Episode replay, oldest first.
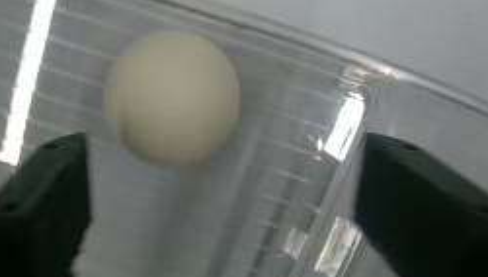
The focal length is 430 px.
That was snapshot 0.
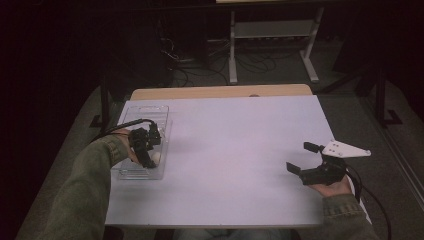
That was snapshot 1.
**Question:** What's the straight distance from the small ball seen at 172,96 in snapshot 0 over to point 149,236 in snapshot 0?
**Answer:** 75 mm

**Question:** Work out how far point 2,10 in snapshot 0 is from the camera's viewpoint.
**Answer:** 142 mm

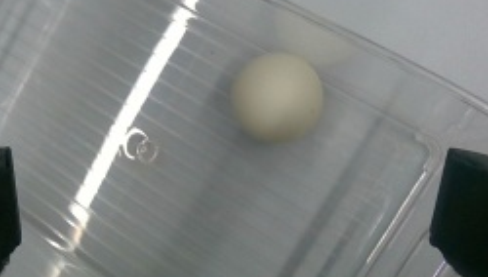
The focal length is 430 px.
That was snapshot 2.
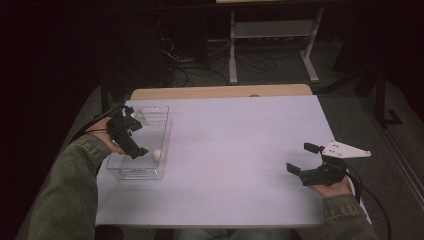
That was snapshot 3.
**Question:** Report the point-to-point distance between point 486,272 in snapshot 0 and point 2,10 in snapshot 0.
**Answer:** 158 mm

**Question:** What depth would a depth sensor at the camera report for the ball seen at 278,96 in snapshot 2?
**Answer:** 197 mm

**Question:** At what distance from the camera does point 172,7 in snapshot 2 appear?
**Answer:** 230 mm

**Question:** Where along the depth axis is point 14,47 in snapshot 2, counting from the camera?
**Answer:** 240 mm

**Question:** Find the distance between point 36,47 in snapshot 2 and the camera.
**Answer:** 238 mm

